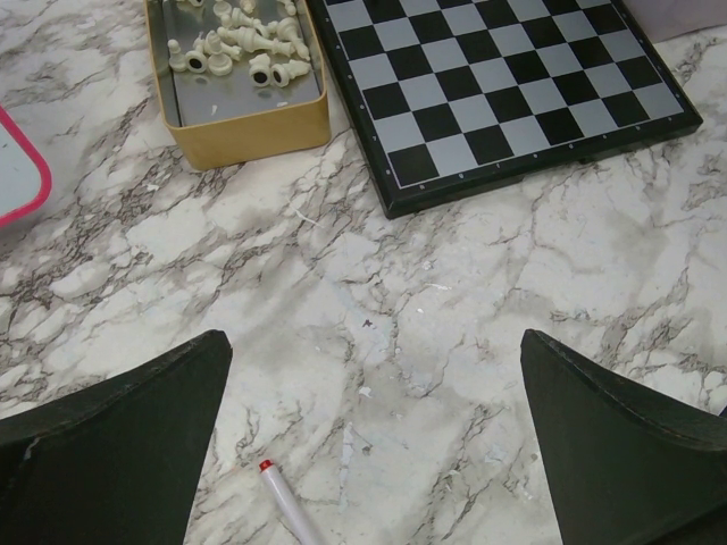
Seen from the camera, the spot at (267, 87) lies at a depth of 16.4 inches.
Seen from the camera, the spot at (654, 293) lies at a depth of 13.9 inches.
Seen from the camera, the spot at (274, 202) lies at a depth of 15.0 inches.
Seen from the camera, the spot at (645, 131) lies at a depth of 15.3 inches.
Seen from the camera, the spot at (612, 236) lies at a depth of 14.6 inches.
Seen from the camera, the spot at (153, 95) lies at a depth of 16.4 inches.
